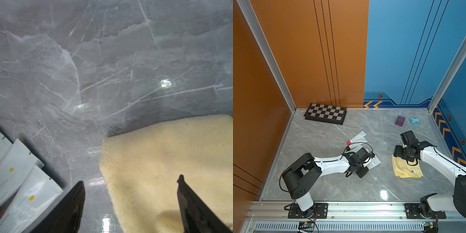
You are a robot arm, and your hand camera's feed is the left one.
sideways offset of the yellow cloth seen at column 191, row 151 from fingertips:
0.054 m right
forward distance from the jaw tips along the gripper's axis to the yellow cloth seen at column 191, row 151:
0.032 m
